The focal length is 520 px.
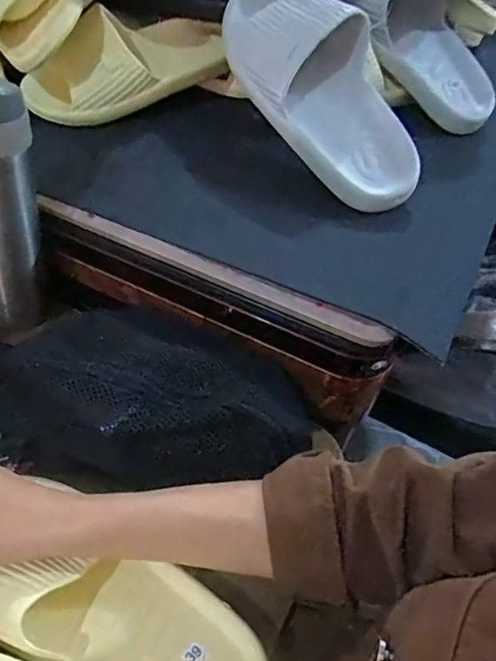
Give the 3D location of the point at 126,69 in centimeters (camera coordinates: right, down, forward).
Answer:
(-13.1, -27.5, 55.9)

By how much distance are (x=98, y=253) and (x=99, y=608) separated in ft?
1.001

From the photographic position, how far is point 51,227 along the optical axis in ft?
1.612

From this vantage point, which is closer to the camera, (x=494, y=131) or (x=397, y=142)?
(x=397, y=142)

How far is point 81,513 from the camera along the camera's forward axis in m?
0.303

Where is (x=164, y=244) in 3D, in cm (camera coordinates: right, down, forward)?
(-7.5, -7.3, 45.2)

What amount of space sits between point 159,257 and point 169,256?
11 millimetres

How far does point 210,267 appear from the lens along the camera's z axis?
0.442 m

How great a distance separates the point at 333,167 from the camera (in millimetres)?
504

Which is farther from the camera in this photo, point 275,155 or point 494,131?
point 494,131

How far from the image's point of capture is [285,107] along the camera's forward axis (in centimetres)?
52.2

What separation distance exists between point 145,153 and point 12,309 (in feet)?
0.702

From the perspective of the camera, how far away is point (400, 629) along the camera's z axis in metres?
0.278

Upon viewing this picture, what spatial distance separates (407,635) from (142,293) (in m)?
0.348

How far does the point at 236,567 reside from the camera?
0.335m

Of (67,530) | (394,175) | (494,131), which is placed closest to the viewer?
(67,530)

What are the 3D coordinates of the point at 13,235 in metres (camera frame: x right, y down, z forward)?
(-0.211, -0.084, 0.457)

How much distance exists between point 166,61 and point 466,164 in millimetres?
365

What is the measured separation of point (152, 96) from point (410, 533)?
510 millimetres

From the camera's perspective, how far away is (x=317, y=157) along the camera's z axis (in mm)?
512

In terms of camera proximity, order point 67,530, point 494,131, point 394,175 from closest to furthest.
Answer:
point 67,530, point 394,175, point 494,131

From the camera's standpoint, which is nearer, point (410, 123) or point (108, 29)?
point (108, 29)

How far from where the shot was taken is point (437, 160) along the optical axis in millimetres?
604
